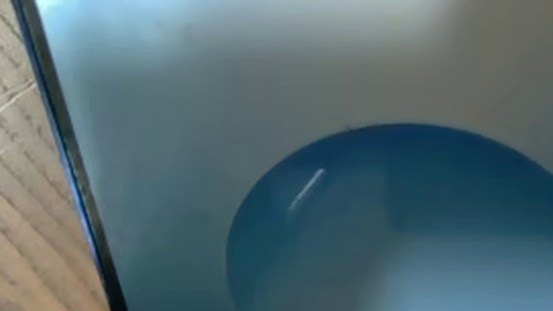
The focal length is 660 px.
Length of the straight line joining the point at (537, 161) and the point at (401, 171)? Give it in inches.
Roughly 0.6 in.

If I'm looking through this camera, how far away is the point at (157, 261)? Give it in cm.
8.5 cm, roughly.

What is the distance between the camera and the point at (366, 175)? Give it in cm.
The camera is 7.3 cm from the point at (366, 175).

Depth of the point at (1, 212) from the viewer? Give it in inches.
I'd estimate 8.8 in.

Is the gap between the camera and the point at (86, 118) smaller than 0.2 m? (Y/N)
Y

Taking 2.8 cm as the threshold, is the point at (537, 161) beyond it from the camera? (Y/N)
Y

